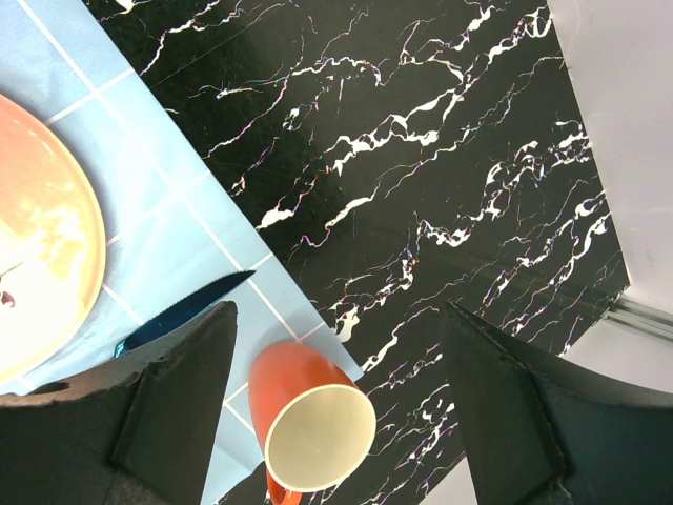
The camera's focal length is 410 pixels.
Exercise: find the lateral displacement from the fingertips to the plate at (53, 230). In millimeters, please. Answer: Roughly 188 millimeters to the left for the plate at (53, 230).
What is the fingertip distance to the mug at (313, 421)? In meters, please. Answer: Close to 0.215 meters.
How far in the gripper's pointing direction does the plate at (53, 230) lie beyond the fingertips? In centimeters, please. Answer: It's 10.7 centimeters.
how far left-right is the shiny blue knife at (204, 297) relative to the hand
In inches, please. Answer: Roughly 4.2 inches to the left.
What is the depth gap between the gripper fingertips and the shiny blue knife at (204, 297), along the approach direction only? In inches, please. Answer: 4.2 inches forward.
